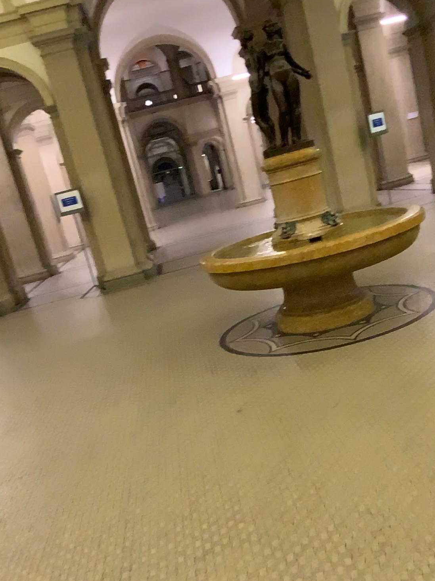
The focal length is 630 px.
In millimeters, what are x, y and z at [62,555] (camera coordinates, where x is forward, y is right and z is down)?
(2846, -711, 1210)

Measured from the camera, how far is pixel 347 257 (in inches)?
187

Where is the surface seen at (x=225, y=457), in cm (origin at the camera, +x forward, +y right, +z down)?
(343, 4, 92)

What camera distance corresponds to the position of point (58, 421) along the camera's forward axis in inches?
183

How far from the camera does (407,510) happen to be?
2.52 m

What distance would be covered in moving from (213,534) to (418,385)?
5.50 feet

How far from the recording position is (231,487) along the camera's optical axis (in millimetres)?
3087

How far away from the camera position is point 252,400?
4168 millimetres

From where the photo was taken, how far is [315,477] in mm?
2973

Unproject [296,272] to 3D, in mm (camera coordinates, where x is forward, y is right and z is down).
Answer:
(4705, 593, -131)

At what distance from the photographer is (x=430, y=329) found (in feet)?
15.2

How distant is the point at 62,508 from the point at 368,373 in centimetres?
208

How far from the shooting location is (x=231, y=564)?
245 centimetres

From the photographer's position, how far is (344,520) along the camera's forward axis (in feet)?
8.43
